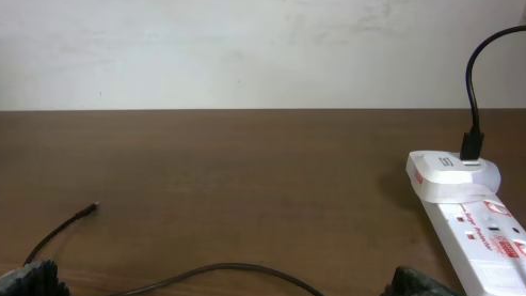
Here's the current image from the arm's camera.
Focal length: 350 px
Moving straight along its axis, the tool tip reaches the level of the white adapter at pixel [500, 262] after 13.9cm.
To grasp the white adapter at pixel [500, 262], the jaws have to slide right.
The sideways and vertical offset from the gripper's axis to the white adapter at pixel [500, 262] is 21.5cm right and 11.9cm down.
